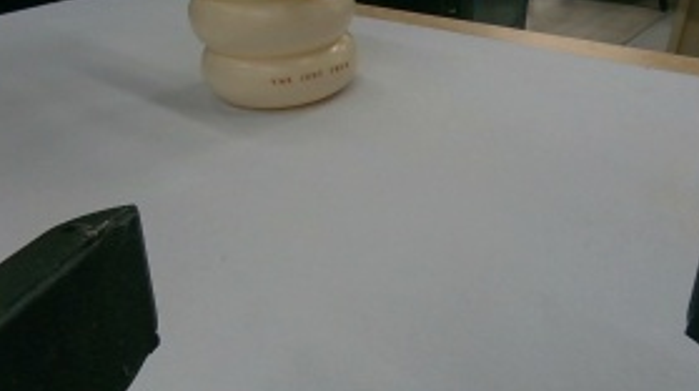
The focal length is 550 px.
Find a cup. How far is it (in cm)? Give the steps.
Position in the image: (276, 18)
Edges: (191, 21), (349, 21)
Size in the image = 349 − 191 = 158 px
Real size ≈ 9.3 cm
Depth = focal length × real size / size in the image = 550 × 9.3 / 158 = 32.4 cm
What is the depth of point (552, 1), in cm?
316.6
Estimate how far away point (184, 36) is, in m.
0.483
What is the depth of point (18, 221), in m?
0.252
